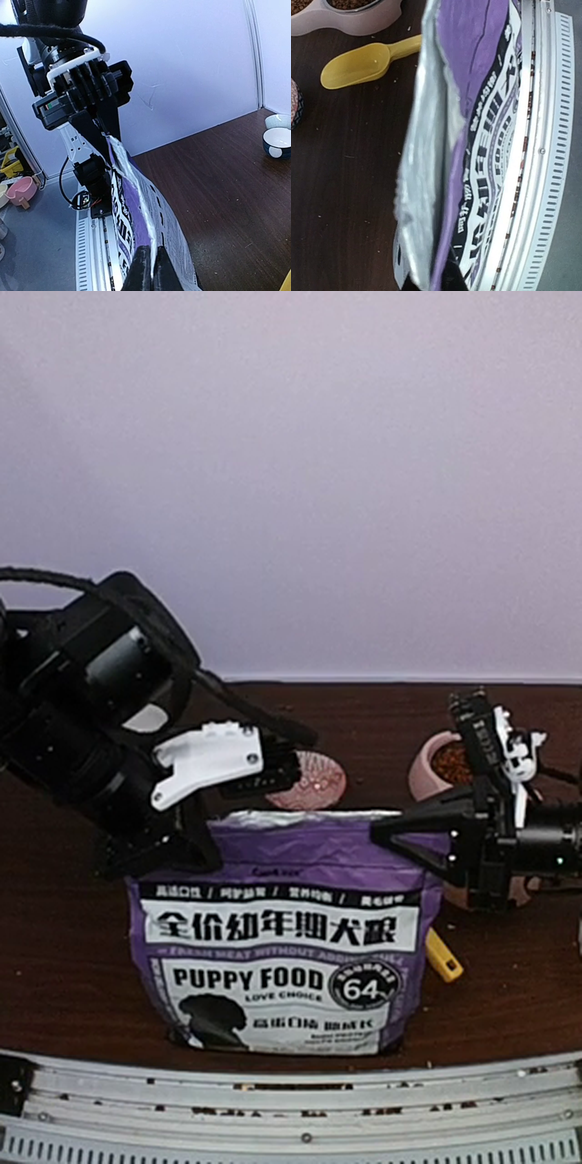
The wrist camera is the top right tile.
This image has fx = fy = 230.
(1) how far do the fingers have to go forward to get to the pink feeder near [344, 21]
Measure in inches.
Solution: about 13.6 inches
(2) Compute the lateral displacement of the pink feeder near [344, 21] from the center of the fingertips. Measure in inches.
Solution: 6.4 inches to the left
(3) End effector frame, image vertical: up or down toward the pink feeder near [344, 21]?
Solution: up
